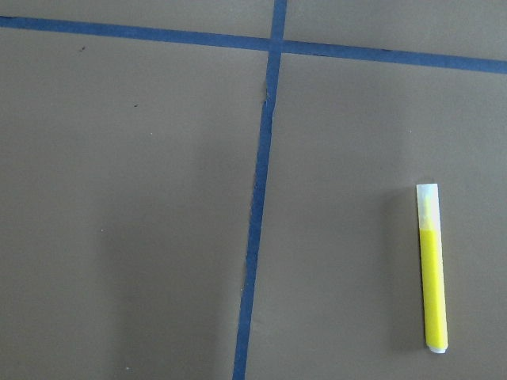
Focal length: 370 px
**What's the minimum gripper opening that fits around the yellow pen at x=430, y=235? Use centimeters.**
1.5 centimeters

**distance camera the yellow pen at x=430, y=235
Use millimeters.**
291 millimeters

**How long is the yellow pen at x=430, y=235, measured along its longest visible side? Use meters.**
0.135 meters

